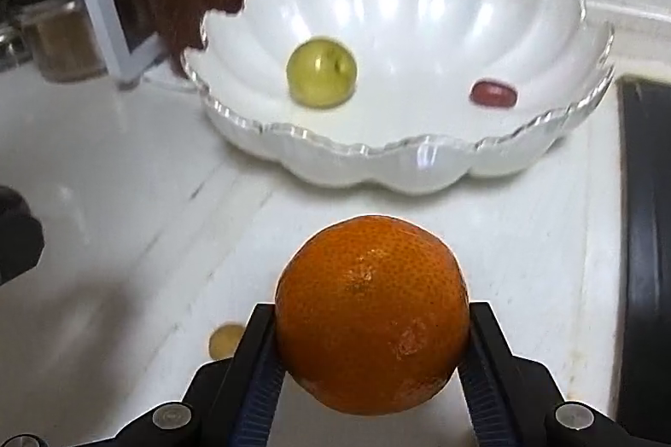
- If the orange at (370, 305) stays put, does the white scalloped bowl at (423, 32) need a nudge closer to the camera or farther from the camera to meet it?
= closer
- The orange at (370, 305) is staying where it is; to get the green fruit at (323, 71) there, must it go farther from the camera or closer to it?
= closer
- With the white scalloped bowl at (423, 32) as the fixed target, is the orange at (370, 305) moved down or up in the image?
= up
